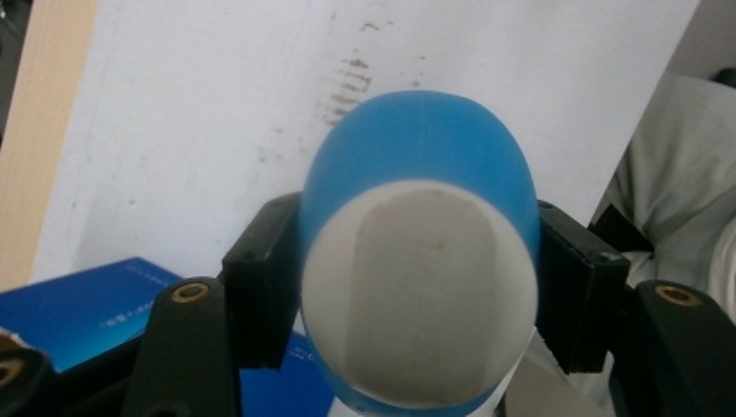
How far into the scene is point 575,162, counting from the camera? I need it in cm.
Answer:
31.9 cm
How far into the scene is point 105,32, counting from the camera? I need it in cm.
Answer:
36.9 cm
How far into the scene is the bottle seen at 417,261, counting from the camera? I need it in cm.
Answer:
6.9 cm
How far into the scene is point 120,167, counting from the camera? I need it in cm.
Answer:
38.1 cm
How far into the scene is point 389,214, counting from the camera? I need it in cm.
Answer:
6.9 cm
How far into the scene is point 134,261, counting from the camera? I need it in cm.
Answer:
37.7 cm
